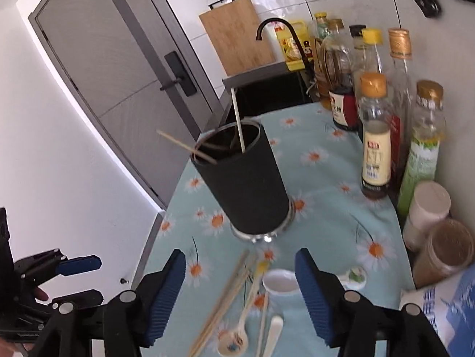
> If this photo were flipped upside down, would the short ceramic spoon seen at [279, 284] appear below the patterned spoon seen at [236, 339]?
Yes.
> Rotate this image 180 degrees: would the patterned spoon seen at [236, 339] then appear lower than the short ceramic spoon seen at [279, 284]?
No.
